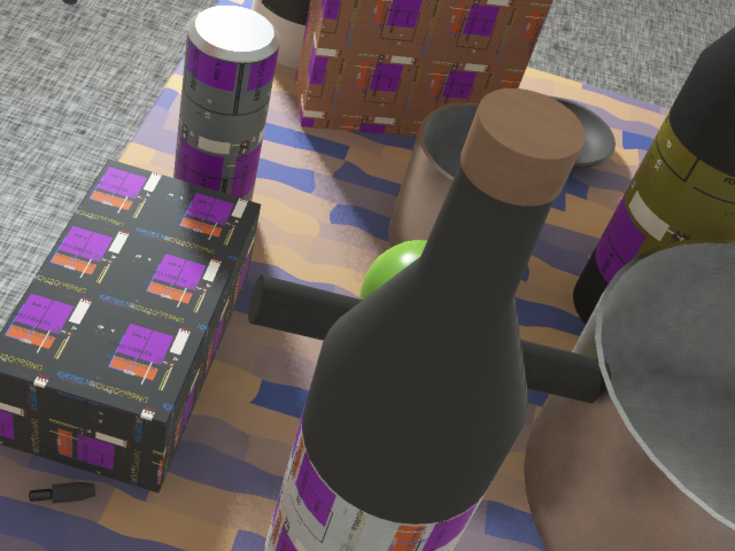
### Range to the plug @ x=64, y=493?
486 mm

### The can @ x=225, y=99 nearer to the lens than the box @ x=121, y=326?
no

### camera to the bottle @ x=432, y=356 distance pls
312 mm

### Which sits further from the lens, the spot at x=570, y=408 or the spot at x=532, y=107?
the spot at x=570, y=408

